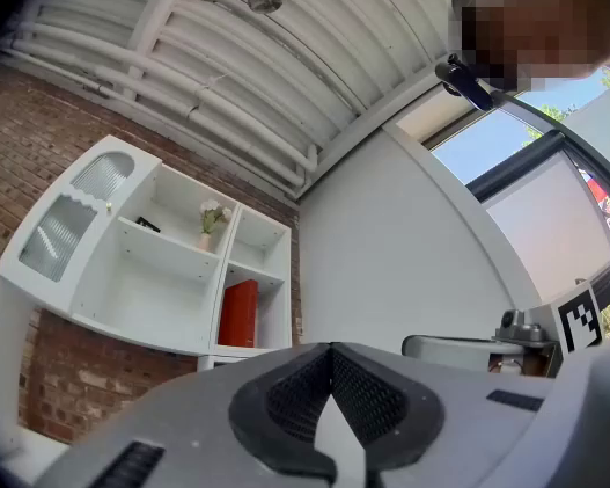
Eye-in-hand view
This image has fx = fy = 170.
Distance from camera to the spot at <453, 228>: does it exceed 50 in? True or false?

False.

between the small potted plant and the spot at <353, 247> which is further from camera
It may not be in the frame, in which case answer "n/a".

The spot at <353, 247>.

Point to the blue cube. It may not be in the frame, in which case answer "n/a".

n/a

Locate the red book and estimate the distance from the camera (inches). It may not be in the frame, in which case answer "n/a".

<239, 313>, 24.4 in

